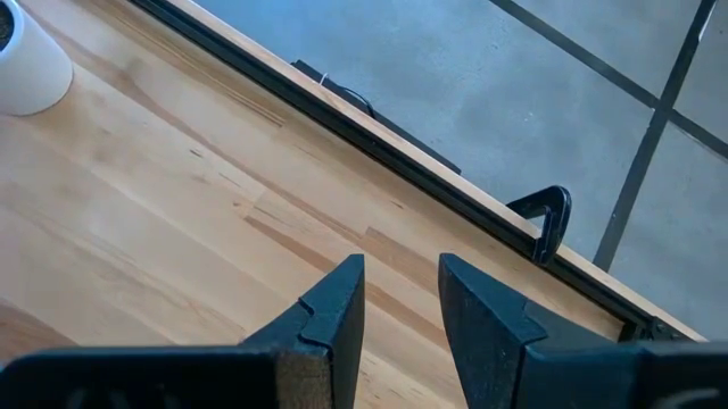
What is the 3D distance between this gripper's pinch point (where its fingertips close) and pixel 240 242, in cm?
32.0

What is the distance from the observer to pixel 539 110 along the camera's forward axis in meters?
1.55

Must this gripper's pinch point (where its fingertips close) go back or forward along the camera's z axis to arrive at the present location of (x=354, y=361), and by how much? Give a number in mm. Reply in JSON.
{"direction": "back", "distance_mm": 26}

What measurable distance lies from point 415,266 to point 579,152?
1.42 meters

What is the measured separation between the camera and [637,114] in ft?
5.39

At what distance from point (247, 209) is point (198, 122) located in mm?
116

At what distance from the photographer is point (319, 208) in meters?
0.41

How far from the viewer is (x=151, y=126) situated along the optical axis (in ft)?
1.32

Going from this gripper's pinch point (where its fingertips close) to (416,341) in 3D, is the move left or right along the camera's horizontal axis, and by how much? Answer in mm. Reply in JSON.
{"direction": "right", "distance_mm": 39}

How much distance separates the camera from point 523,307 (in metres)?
0.07

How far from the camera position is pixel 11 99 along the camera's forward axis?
1.169 ft

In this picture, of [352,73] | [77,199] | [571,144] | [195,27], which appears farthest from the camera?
[571,144]

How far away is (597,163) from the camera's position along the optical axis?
1544 millimetres

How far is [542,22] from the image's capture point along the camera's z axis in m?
1.67

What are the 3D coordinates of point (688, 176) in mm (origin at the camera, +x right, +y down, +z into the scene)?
(1405, -126, 1619)

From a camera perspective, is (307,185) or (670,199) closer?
(307,185)

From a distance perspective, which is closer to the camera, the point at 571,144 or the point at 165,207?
the point at 165,207

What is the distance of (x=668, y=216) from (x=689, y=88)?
0.68 meters

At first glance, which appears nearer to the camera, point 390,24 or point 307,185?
point 307,185

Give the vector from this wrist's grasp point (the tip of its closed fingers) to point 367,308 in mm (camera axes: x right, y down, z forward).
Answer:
(-14, 93, 290)

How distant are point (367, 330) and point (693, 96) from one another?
2.13m

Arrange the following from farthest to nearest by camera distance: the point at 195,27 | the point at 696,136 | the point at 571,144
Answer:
1. the point at 696,136
2. the point at 571,144
3. the point at 195,27

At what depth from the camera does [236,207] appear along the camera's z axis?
0.40 m

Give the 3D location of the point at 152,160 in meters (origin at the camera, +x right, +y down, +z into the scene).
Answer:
(-0.234, -0.048, 0.394)

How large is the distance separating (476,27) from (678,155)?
1.07 meters

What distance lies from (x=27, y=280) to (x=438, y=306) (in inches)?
16.14

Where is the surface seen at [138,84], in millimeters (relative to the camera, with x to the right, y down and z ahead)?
(-261, -135, 410)
